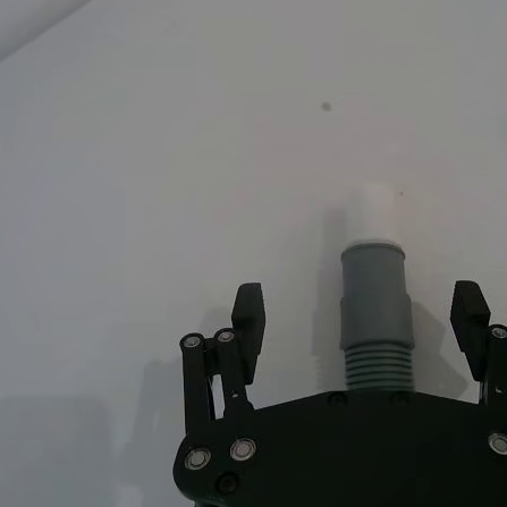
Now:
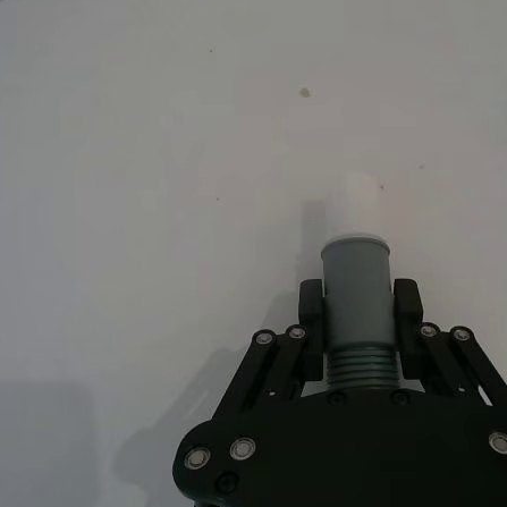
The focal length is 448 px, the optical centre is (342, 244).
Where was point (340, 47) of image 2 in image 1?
[357, 62]
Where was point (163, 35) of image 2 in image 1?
[191, 57]
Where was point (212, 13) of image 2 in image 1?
[236, 34]
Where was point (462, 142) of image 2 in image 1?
[475, 149]
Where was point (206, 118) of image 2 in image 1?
[233, 133]
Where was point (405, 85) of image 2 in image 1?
[419, 97]
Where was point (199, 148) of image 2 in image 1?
[226, 161]
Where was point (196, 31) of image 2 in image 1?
[222, 52]
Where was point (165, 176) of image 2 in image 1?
[195, 188]
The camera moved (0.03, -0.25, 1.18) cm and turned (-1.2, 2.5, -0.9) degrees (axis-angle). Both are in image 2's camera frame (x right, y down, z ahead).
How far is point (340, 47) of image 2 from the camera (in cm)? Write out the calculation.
Same point in image 1: (357, 62)
Lens distortion: small
Corrected for the turn = (357, 62) rotated by (1.2, -2.5, 0.9) degrees = (340, 51)
Shift in y = 51 − 47 = 4 px, too small to triangulate
Depth by eye ≈ 25.4 cm
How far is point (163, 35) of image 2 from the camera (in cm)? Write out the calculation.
Same point in image 1: (191, 57)
Lens distortion: small
Corrected for the turn = (191, 57) rotated by (1.2, -2.5, 0.9) degrees = (171, 40)
Shift in x = 171 − 163 = 8 px, too small to triangulate
Depth by eye ≈ 25.8 cm
